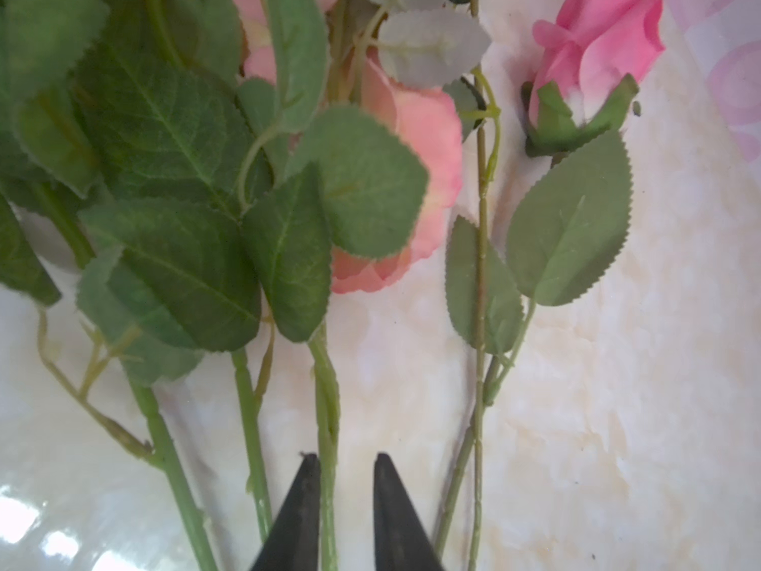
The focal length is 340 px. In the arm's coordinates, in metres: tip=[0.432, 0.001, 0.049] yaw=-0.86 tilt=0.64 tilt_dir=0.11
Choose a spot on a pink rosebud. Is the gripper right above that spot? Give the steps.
Pink rosebud: at (601, 43)
Going straight down, the gripper lands at: (309, 423)
Gap right in the image ≈ 0.109 m
Gap up in the image ≈ 0.141 m
Image right, in the arm's axes = (cos(yaw), sin(yaw)) = (cos(-0.86), sin(-0.86)) = (0.652, -0.758)
Image up, in the arm's axes = (-sin(yaw), cos(yaw)) = (0.758, 0.652)
Move = gap right × image right + gap up × image up = 0.109 × (0.652, -0.758) + 0.141 × (0.758, 0.652) = (0.178, 0.009) m
Goal = tip + move = (0.432, 0.001) + (0.178, 0.009) = (0.610, 0.010) m
Length of the move = √(0.178² + 0.009²) = 0.178 m
Lined up (within 0.02 m)? 0.178 ≥ 0.02, so no
